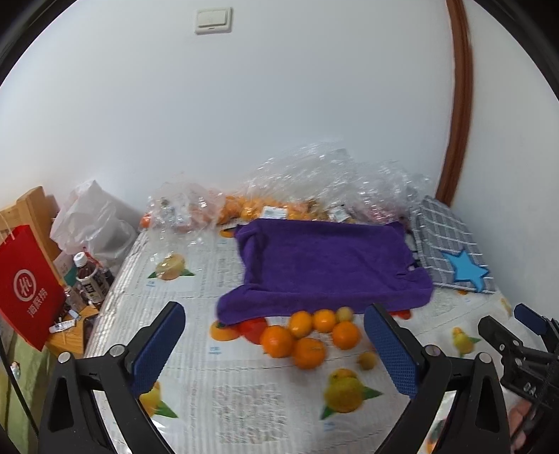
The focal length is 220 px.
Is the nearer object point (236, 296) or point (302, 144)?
point (236, 296)

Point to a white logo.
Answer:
(26,283)

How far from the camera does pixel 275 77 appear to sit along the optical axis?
17.90 inches

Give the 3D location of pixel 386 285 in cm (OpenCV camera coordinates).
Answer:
(19.7, 10.4, 35.6)

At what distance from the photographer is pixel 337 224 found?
46.9 centimetres

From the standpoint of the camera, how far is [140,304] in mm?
283

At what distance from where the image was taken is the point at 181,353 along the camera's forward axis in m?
0.227

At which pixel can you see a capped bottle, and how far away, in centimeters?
(88, 278), 30.6 centimeters

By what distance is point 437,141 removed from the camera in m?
0.579

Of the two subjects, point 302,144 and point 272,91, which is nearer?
point 272,91

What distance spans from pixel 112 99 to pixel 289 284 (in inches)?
25.71

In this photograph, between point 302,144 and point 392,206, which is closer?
point 392,206

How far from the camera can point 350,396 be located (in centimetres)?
19.2

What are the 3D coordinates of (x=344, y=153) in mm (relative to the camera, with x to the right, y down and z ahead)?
(179, -204, 563)

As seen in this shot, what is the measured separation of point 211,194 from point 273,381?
387mm

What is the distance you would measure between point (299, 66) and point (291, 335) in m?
0.577

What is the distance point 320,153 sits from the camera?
1.801 feet

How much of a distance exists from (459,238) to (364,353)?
0.470 metres

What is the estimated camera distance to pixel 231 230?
48.0 centimetres
